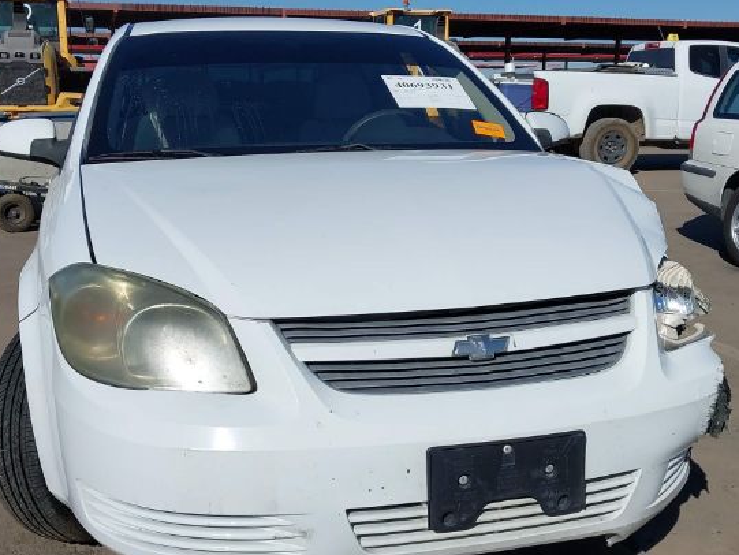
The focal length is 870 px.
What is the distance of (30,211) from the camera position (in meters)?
8.58

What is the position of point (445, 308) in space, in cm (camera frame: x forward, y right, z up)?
(188, 16, -7)

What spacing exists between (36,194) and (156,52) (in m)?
5.93

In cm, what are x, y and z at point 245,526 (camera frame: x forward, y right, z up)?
(180, -26, -52)

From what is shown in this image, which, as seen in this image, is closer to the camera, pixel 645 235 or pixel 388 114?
pixel 645 235

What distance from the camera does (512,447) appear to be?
1.84 m

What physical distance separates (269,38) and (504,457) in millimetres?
2063

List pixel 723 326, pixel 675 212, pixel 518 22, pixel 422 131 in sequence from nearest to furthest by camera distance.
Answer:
pixel 422 131
pixel 723 326
pixel 675 212
pixel 518 22

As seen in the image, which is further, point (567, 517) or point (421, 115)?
point (421, 115)

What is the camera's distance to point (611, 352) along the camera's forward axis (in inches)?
80.2

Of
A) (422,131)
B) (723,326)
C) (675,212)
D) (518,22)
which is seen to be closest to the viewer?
(422,131)

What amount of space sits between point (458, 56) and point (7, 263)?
500cm

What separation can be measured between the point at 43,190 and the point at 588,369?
7.48 metres

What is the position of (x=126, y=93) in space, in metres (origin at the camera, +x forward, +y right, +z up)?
(2.98, -0.81, 0.61)

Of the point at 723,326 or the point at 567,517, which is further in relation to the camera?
the point at 723,326

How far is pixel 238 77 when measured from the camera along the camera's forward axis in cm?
308

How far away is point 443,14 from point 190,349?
15264 mm

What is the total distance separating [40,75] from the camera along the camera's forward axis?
1237cm

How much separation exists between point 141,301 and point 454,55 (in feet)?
6.81

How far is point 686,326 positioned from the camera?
7.50 feet

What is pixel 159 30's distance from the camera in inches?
133

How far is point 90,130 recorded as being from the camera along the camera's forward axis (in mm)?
2799

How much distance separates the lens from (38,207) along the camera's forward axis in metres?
8.72
